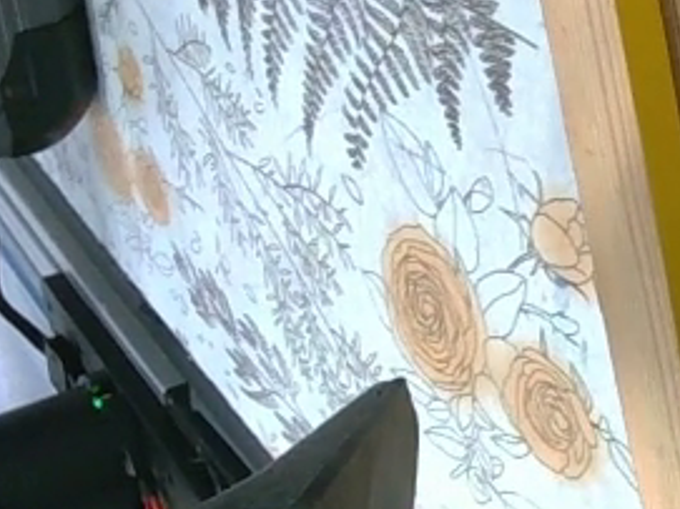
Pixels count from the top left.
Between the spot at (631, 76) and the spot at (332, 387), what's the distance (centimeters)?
Approx. 18.2 cm
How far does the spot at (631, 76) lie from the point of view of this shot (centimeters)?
Approx. 13.4 cm
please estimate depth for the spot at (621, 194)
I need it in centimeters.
Approx. 14.1 cm
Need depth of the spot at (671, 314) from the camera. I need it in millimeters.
Approx. 139 mm
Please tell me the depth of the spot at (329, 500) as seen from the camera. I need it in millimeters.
Approx. 101 mm
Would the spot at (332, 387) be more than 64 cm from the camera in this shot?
No
